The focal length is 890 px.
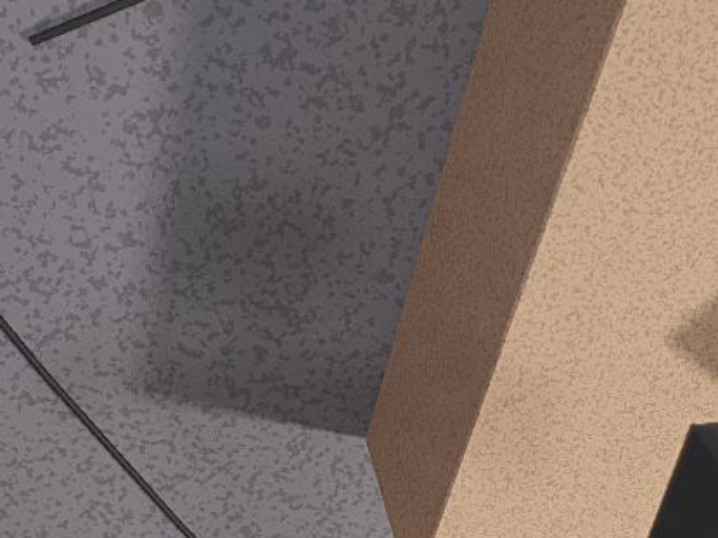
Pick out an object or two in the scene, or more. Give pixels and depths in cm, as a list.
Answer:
- box (677,232): 24.5 cm

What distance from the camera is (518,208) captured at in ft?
0.829

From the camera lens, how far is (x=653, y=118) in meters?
0.228

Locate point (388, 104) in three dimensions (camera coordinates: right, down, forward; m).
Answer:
(0.009, -0.054, 0.303)

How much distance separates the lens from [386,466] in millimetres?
337

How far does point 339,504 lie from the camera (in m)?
0.383

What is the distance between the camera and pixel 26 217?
0.975 feet

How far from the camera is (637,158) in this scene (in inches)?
9.14

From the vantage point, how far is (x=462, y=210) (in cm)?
29.3

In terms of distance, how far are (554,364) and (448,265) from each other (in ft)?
0.181

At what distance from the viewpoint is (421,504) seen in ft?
0.974

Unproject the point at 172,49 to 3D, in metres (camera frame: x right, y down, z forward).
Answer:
(-0.059, -0.070, 0.280)

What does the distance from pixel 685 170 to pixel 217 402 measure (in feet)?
0.629
